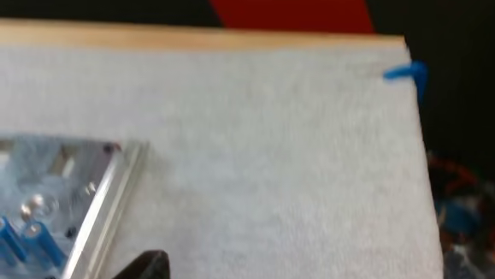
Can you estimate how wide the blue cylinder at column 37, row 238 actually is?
approx. 1.9 cm

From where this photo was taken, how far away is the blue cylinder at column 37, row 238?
approx. 41.8 cm

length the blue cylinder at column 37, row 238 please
approx. 4.2 cm

